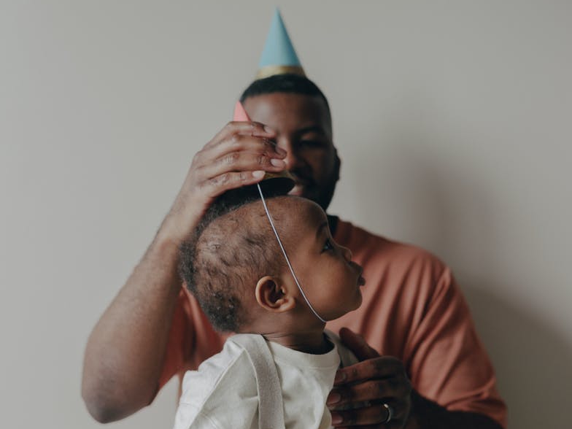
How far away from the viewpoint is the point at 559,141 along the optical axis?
1384mm

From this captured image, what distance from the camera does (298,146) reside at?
1186 mm

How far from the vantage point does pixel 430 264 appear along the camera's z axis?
1250 millimetres

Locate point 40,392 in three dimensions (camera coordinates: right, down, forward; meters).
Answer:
(-0.49, 0.35, 1.33)

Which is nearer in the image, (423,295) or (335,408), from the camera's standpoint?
(335,408)

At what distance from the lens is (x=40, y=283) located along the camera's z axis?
1.33m

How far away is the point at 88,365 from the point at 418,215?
717 mm

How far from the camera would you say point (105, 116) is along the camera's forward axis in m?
1.33

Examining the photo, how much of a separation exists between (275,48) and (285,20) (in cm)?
17

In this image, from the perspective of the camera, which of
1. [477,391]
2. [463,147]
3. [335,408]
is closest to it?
[335,408]

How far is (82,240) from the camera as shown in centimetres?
133

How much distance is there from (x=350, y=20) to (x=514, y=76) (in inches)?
13.9

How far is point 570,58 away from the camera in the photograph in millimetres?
1379

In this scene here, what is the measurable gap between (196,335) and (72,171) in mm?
415

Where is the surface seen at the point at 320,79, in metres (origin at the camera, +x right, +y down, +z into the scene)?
(0.07, -0.28, 1.38)

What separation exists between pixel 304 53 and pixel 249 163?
0.56m

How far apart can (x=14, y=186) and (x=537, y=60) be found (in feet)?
3.54

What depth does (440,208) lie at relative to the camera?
1401 mm

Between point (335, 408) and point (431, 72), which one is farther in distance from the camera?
point (431, 72)

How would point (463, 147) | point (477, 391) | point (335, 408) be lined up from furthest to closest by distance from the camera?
point (463, 147)
point (477, 391)
point (335, 408)

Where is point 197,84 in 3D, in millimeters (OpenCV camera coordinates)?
(-178, -260, 1349)

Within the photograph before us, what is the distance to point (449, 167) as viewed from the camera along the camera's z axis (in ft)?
4.58

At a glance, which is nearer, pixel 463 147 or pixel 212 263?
pixel 212 263
